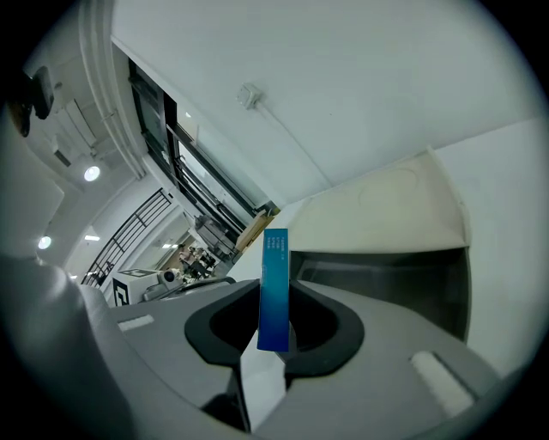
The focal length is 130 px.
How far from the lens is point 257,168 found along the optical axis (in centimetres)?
71.1

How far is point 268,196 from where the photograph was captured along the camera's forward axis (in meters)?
0.831

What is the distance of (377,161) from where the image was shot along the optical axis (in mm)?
346

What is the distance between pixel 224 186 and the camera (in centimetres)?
169.2

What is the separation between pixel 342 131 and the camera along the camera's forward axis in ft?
1.159

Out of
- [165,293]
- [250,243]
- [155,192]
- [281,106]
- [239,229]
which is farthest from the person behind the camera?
[155,192]

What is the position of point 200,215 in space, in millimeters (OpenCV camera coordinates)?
(-2339, -64, 3735)

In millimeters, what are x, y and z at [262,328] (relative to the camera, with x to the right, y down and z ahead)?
(-8, 79, 74)

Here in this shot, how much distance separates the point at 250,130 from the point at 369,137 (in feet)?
1.653

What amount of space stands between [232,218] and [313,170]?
2191 mm

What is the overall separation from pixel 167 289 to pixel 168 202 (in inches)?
212.19

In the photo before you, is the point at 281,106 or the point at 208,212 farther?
the point at 208,212

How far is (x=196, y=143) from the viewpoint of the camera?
59.79 inches

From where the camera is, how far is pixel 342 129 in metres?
0.348

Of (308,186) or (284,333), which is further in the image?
(308,186)

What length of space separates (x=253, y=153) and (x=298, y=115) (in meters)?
0.323

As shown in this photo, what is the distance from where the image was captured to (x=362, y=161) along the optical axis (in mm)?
380
